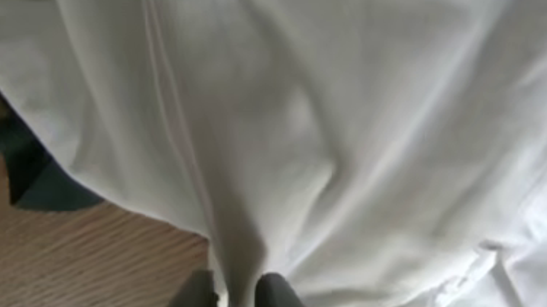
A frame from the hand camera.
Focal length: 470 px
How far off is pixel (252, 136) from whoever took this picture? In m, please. Roughly 0.135 m from the viewpoint.
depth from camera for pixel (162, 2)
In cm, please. Somewhere near 12.7 cm.
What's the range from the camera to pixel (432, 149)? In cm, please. Approximately 14.8 cm.
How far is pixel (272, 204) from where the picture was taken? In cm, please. 13.7 cm.
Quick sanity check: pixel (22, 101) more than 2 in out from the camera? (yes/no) Yes.
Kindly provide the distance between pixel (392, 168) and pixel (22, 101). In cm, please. Around 10.9 cm, point to point.
